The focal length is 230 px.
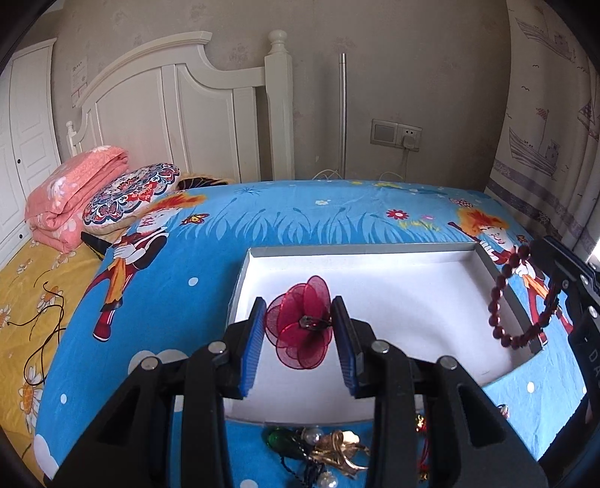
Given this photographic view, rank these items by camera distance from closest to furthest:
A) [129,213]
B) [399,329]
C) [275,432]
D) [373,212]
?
[275,432]
[399,329]
[373,212]
[129,213]

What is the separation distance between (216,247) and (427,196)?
0.406m

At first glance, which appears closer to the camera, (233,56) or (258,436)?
(258,436)

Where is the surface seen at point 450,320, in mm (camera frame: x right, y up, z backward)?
(153, -74, -189)

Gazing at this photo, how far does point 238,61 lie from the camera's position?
1.952ft

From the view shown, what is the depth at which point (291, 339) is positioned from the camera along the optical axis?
0.330 ft

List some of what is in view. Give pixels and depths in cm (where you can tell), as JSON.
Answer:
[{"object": "grey-walled tray", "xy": [484, 259], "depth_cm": 22.4}, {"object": "bracelet", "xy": [521, 297]}, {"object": "blue sheet", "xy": [188, 270], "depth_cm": 26.0}, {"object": "red gauze flower ornament", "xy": [300, 329], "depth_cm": 10.0}]

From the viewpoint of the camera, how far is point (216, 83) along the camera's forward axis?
0.614 m

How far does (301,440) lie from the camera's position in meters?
0.116

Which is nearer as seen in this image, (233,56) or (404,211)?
(404,211)

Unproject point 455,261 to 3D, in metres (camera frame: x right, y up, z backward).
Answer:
(0.203, -0.019, -0.252)

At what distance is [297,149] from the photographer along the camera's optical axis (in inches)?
30.17

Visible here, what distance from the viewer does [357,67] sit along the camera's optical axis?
55.4 centimetres

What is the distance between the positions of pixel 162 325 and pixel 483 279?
373 mm

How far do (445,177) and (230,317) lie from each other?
853 mm

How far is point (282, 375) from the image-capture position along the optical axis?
162 mm

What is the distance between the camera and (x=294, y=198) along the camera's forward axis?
1.295ft

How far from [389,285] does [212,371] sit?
21.0cm
